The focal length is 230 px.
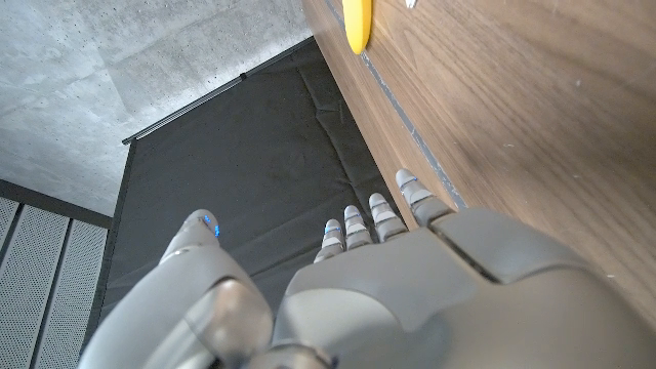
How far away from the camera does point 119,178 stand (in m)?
1.151

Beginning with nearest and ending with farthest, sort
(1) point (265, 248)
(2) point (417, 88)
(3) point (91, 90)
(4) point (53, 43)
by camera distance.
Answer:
(2) point (417, 88) < (1) point (265, 248) < (4) point (53, 43) < (3) point (91, 90)

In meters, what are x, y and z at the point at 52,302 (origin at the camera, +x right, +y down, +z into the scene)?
(-1.138, 0.434, 0.962)

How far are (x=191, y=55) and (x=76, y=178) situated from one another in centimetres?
82.0

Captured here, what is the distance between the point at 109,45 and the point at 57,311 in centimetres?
101.7

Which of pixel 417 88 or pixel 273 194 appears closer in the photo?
pixel 417 88

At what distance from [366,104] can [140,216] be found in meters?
0.770

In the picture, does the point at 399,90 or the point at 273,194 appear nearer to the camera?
the point at 399,90

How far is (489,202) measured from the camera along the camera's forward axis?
0.197m

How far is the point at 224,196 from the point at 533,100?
2.252ft

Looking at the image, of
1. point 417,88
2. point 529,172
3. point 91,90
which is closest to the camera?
point 529,172

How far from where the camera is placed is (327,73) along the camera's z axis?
0.805 meters

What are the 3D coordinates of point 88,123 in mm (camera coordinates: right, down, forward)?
(-974, -257, 948)

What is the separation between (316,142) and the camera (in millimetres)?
673

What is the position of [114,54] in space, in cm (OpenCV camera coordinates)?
(-75.3, -45.1, 82.3)

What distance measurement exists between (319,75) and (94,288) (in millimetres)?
1357

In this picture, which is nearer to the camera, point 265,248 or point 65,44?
point 265,248

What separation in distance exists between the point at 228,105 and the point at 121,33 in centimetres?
39.1

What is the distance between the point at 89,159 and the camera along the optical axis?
1048mm

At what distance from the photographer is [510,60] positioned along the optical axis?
0.133 metres

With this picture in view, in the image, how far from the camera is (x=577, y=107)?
4.29 inches

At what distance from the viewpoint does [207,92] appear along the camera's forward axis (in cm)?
97.8

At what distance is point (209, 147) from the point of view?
0.805 m
